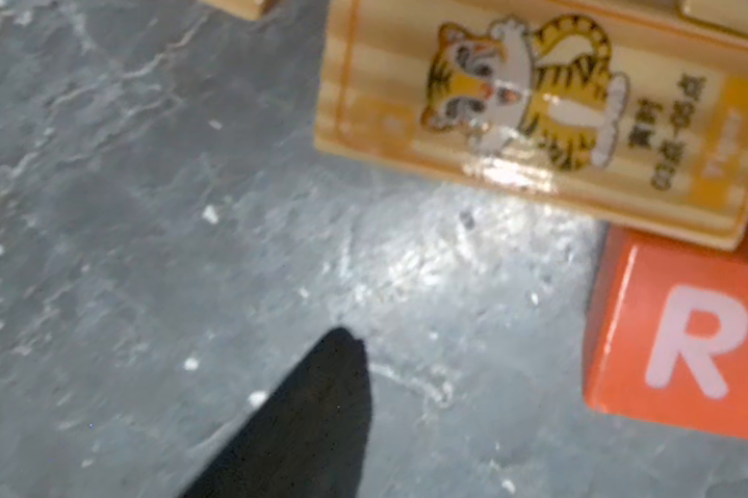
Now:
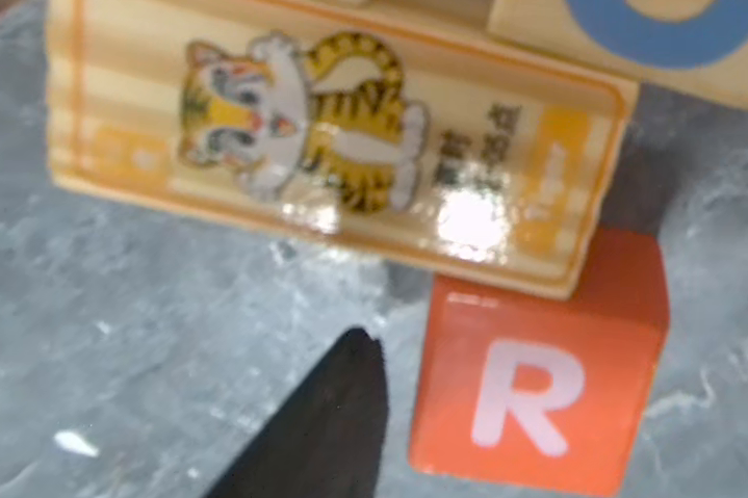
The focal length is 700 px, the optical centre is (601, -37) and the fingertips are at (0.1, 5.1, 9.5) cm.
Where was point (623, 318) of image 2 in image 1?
out of view
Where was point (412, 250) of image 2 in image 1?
[606, 204]
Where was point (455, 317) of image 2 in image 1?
[638, 265]
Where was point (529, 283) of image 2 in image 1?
[702, 234]
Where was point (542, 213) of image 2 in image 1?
[717, 171]
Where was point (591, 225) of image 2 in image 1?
out of view
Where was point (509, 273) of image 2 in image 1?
[686, 225]
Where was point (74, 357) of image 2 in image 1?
[275, 320]
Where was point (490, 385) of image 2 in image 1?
[666, 328]
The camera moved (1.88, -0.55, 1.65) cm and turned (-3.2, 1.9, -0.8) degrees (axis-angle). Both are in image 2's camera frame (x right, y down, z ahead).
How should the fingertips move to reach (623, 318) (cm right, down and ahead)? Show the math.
In image 1: out of view, so can't triangulate
Depth by eye ≈ 8.4 cm
Right of the camera ≈ 0.3 cm
Down from the camera ≈ 4.0 cm
Offset = (right, down, depth) − fingertips = (0.3, 4.0, 8.4) − (0.1, 5.1, 9.5) = (0.2, -1.1, -1.1) cm
Between the fingers? maybe
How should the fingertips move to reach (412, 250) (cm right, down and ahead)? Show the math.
In image 1: (606, 204)
Lens distortion: small
Corrected for the turn = (606, 204) rotated by (3.2, -1.9, 0.8) degrees = (580, 161)
Parallax in x = 580 − 412 = 168 px
Pixels from centre = 580 − 601 = -21 px
Depth = (focal length × move right − pixels from centre × move ahead) / parallax = (700 × 1.88 − (-21) × 1.65) / 168 = (1316 − (-34.65)) / 168 = 1350.65 / 168 = 8.0 cm
Right of the camera ≈ -2.2 cm
Down from the camera ≈ 3.1 cm
Offset = (right, down, depth) − fingertips = (-2.2, 3.1, 8.0) − (0.1, 5.1, 9.5) = (-2.3, -2.0, -1.5) cm
Between the fingers? no
